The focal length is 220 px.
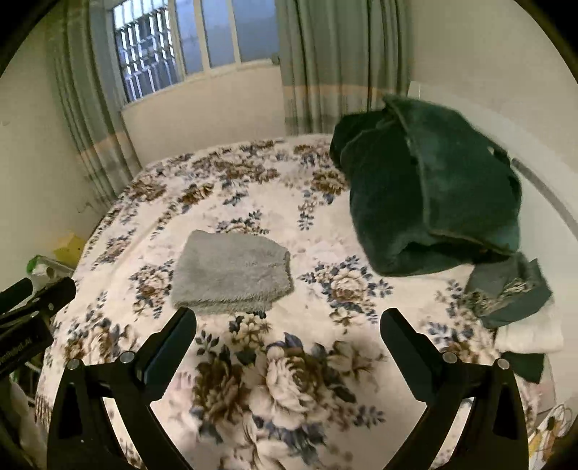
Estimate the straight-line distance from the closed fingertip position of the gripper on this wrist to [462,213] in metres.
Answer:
0.408

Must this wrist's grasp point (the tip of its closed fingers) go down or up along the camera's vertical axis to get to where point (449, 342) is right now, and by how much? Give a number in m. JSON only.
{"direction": "down", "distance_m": 0.181}

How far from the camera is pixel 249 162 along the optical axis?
999 millimetres

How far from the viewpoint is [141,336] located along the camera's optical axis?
0.425m

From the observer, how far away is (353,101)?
47.59 inches

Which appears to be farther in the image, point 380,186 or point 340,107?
point 340,107

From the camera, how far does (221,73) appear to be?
3.601ft

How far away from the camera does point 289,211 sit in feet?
2.314

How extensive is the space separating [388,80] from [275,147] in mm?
921

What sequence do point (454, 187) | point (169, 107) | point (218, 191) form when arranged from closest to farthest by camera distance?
point (454, 187)
point (218, 191)
point (169, 107)

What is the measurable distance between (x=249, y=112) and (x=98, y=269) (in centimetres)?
130.3

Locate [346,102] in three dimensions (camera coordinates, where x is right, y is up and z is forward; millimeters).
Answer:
(390, 953, 1231)

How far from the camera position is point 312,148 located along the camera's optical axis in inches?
41.43

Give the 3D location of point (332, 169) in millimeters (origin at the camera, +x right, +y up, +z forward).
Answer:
(185, 318, 883)

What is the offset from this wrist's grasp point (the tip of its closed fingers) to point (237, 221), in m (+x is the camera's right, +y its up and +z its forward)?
(-0.163, 0.113, 0.563)

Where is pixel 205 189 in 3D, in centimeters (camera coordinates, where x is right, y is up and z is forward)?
(-34.8, 23.1, 86.1)

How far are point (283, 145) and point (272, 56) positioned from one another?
2.402 ft

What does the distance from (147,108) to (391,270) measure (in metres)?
1.818

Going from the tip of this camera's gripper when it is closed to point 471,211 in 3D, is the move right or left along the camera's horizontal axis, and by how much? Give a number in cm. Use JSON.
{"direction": "right", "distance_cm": 35.9}

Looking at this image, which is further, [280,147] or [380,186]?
[280,147]

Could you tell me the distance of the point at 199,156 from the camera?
114.7cm

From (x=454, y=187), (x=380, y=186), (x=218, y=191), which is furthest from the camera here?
(x=218, y=191)

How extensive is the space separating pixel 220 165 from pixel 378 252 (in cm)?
86.1

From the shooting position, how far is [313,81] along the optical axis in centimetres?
108.8

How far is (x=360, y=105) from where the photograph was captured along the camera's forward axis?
48.11 inches

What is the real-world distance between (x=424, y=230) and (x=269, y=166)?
2.397 ft
